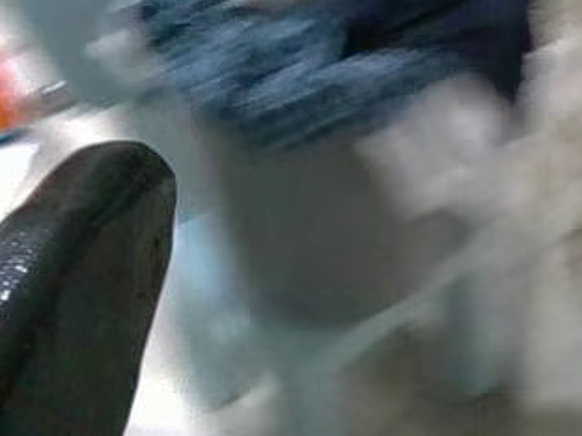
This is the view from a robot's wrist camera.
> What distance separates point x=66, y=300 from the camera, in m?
Approximately 0.072 metres.
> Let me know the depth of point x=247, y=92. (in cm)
Approximately 52.1 centimetres.
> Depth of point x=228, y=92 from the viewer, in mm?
Approximately 523 millimetres.
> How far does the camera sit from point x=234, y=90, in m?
Approximately 0.523 metres.
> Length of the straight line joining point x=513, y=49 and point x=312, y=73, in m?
Approximately 0.157 metres.
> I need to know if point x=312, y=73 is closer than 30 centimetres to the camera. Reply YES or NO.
NO.
